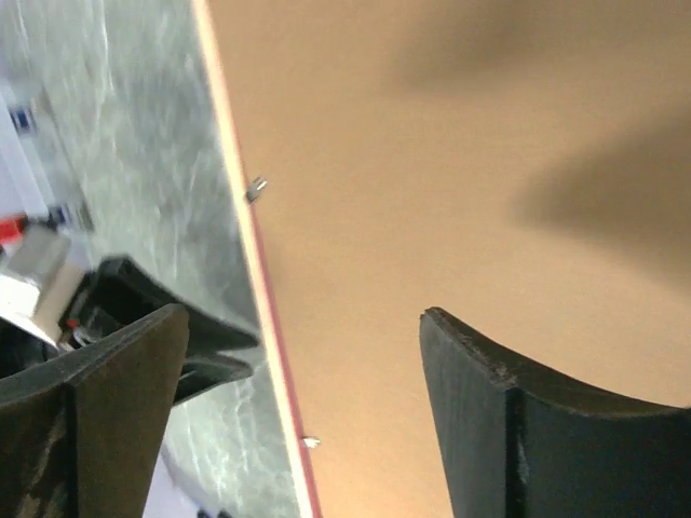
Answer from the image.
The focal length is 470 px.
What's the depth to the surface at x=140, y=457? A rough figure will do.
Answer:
The depth is 109 millimeters.
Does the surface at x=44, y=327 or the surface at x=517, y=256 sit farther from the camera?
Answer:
Looks like the surface at x=44, y=327.
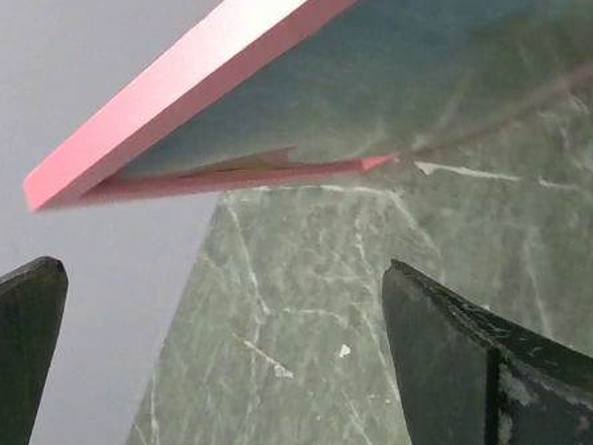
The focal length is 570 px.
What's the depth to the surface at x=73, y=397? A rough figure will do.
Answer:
The depth is 663 millimeters.
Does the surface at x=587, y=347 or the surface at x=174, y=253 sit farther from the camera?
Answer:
Looks like the surface at x=174, y=253.
